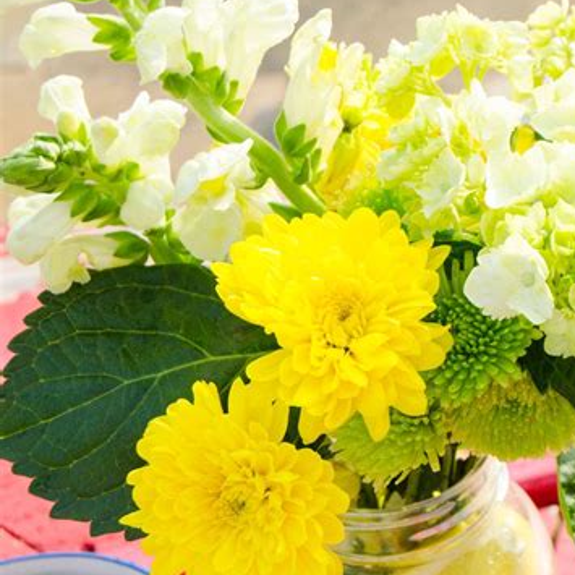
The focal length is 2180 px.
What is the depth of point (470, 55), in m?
0.636
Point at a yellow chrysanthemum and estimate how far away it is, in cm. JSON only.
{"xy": [235, 504], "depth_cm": 59.8}
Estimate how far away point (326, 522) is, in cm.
60.7
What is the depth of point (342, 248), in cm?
58.6
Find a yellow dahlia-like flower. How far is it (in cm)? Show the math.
Pixel: (339, 315)
Endpoints: (271, 216), (408, 413)
Apparent size = sqrt((408 - 271)**2 + (413 - 216)**2) = 240 px
Real size ~ 6.5 cm
Distance = focal length * real size / apparent size = 2180 * 6.5 / 240 = 59.0 cm
